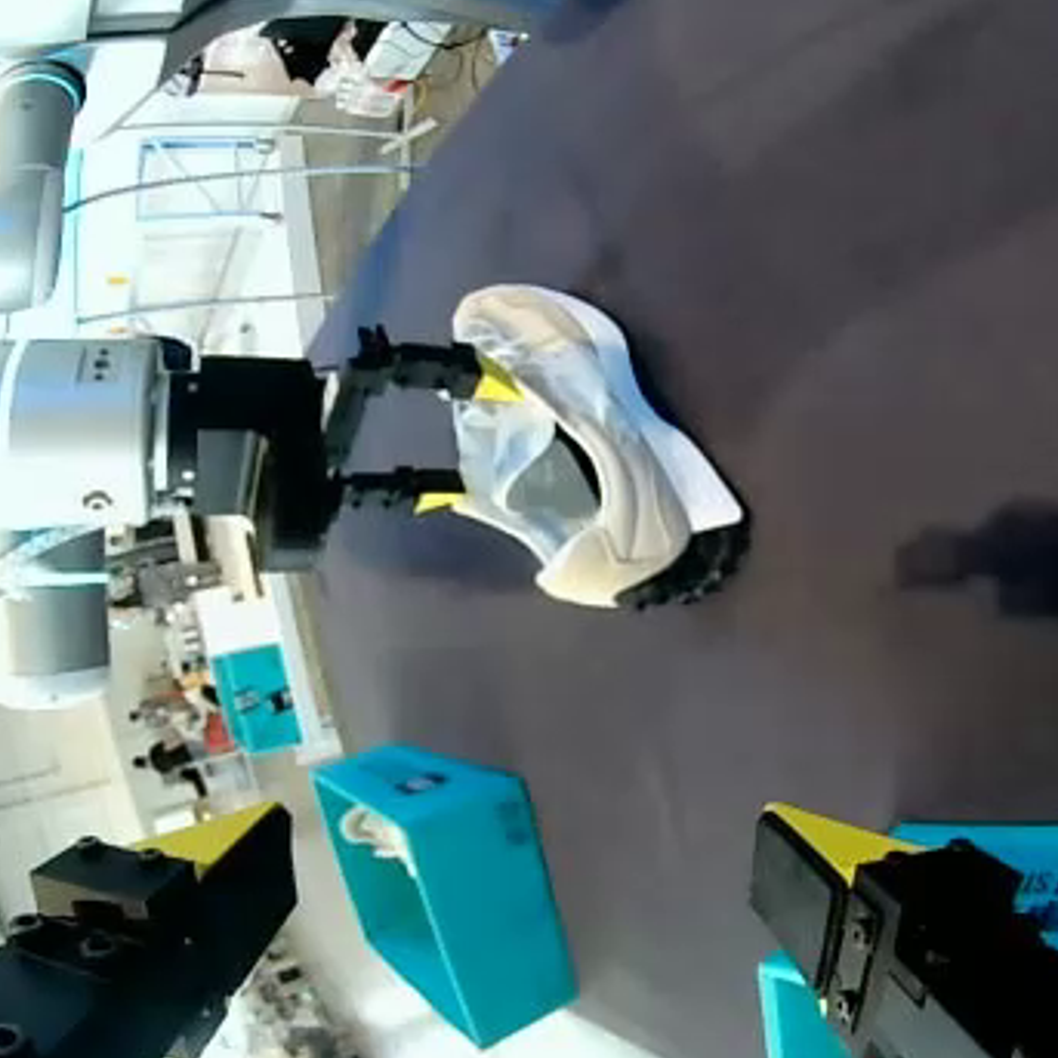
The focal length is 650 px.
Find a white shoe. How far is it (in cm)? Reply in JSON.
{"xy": [630, 525], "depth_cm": 34.8}
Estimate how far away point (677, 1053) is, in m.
0.51
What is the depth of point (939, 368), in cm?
25.9
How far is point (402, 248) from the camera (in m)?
0.66
